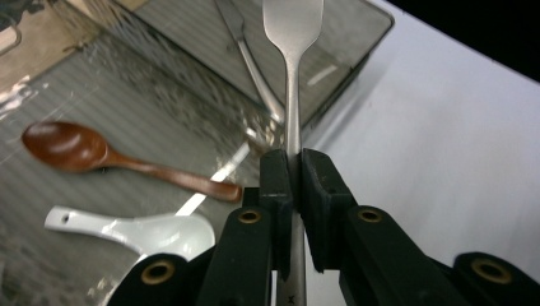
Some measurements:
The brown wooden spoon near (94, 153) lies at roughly 22.6 centimetres from the camera.
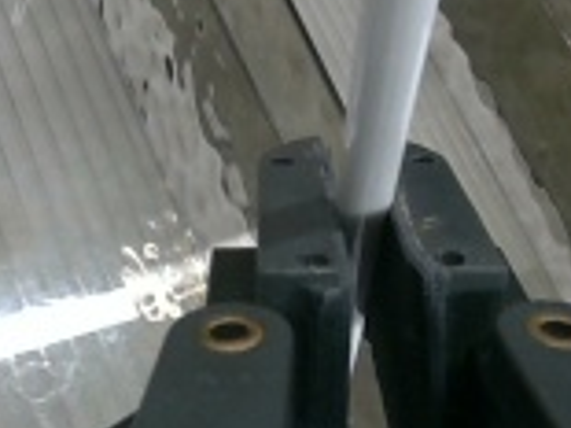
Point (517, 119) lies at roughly 40.5 centimetres from the camera.
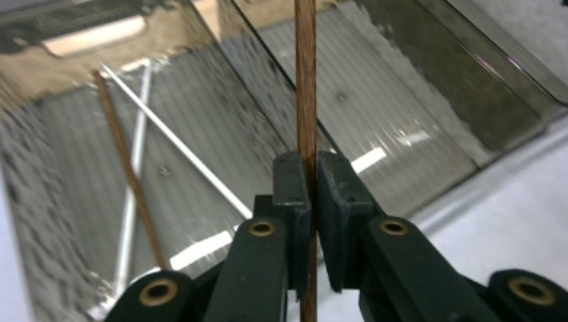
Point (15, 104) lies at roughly 23.4 centimetres from the camera.
